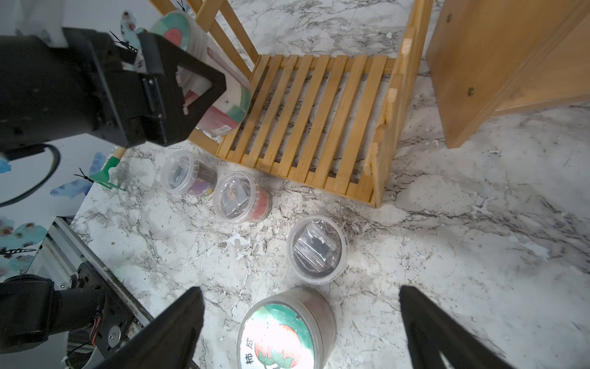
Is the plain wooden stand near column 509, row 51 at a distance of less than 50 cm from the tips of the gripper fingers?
Yes.

